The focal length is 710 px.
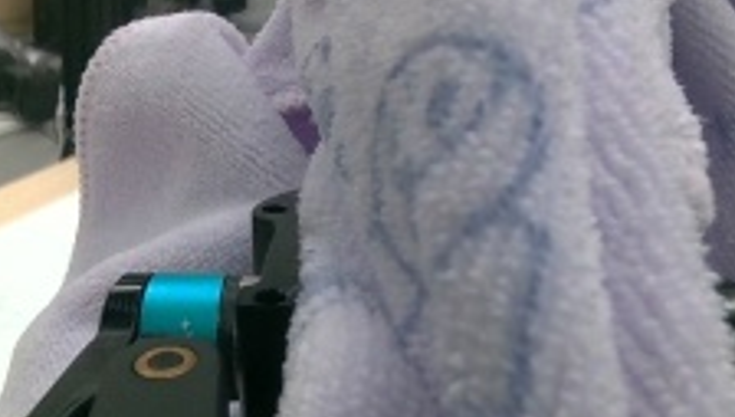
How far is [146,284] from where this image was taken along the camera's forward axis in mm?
92

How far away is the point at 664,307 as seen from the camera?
59mm

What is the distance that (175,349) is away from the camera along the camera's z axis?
7.9cm

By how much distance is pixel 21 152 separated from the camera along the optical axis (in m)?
2.051

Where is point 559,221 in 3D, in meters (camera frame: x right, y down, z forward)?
(0.016, 0.001, 0.059)

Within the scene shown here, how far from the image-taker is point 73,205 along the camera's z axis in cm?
50.8

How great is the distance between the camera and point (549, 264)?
2.29 inches

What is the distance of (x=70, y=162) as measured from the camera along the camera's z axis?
2.000ft

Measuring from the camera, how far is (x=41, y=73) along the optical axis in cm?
221.2

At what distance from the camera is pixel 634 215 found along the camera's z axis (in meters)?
0.061
